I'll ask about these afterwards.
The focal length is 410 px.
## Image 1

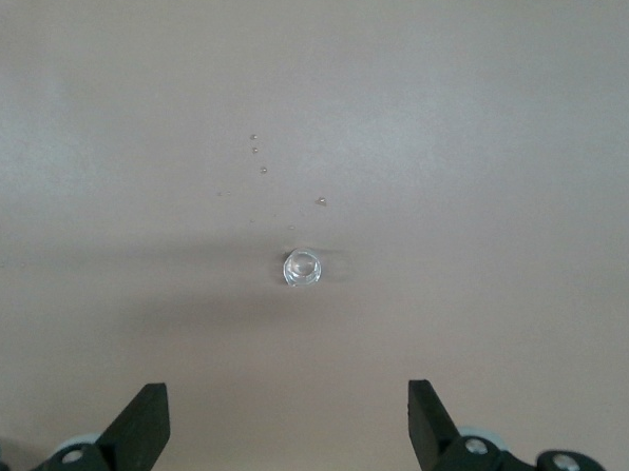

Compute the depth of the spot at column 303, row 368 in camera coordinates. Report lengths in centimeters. 63.8
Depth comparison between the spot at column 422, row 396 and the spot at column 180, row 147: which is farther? spot at column 180, row 147
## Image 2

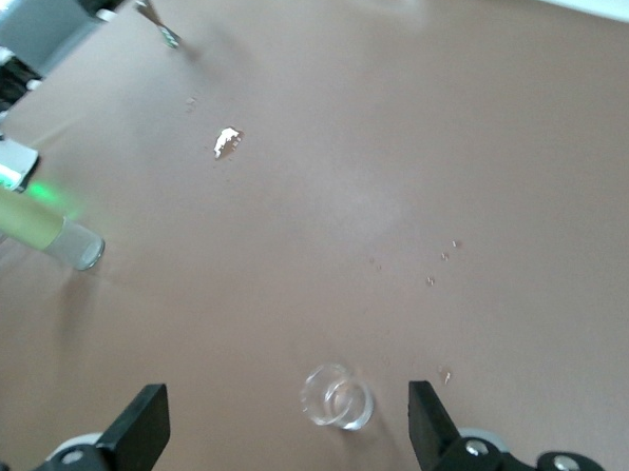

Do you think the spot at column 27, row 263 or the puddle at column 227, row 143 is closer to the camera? puddle at column 227, row 143
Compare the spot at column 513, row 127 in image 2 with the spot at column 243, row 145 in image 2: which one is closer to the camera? spot at column 513, row 127 in image 2
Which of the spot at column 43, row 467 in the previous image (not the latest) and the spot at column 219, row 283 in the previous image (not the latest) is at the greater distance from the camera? spot at column 219, row 283 in the previous image (not the latest)
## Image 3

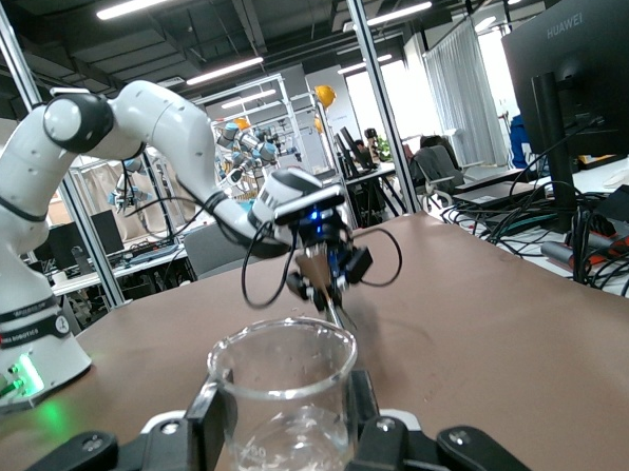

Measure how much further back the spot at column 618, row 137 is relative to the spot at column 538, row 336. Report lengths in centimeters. 24.7
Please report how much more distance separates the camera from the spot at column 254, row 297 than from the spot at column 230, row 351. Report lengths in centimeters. 91.1
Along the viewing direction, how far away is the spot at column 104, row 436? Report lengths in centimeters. 11.1
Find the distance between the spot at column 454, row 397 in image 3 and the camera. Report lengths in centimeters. 45.1
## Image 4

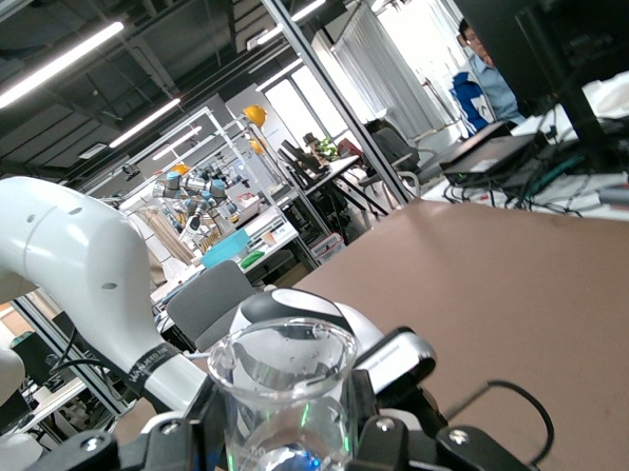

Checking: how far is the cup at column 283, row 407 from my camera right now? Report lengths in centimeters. 13.2
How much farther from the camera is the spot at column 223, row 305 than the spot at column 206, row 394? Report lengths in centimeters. 200.5
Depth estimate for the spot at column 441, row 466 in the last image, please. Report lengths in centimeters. 10.3
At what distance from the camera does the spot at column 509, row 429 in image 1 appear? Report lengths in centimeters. 65.2
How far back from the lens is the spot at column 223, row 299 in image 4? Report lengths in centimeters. 215.4
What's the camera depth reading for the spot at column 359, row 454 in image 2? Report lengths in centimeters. 37.4
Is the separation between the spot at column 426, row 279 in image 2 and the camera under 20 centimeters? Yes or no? no
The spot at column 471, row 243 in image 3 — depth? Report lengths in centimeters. 95.7
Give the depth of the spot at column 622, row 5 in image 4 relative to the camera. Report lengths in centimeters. 63.9
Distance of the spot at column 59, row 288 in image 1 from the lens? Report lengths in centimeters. 62.3
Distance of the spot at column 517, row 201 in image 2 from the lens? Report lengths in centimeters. 42.3
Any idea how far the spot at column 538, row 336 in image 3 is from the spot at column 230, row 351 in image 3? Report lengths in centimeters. 48.4
